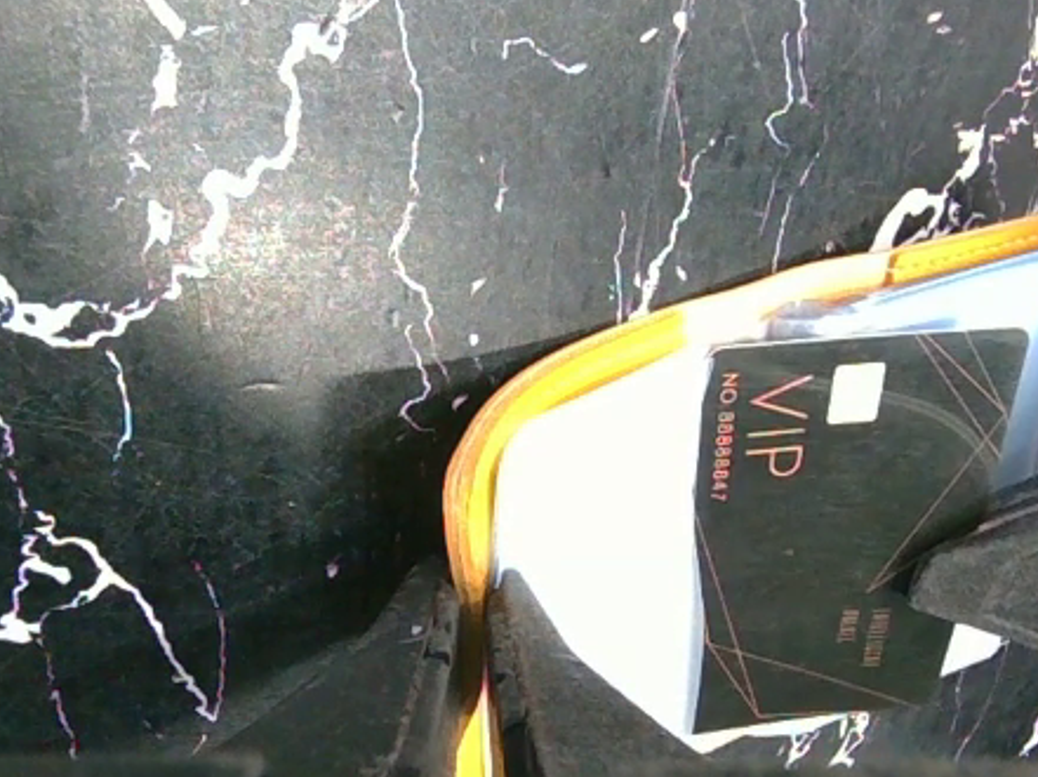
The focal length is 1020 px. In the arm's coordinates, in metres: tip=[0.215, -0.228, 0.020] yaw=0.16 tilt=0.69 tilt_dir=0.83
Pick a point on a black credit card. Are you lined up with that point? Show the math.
Black credit card: at (853, 422)
Spot straight below the gripper: (446, 567)
Gap right in the image ≈ 0.073 m
Gap up in the image ≈ 0.012 m
Image right, in the arm's axes = (cos(yaw), sin(yaw)) = (cos(0.16), sin(0.16)) = (0.987, 0.159)
Image up, in the arm's axes = (-sin(yaw), cos(yaw)) = (-0.159, 0.987)
Move = gap right × image right + gap up × image up = 0.073 × (0.987, 0.159) + 0.012 × (-0.159, 0.987) = (0.070, 0.023) m
New position = tip + move = (0.215, -0.228) + (0.070, 0.023) = (0.285, -0.205) m
Length of the move = √(0.070² + 0.023²) = 0.074 m
Lined up (within 0.02 m)? 0.074 ≥ 0.02, so no
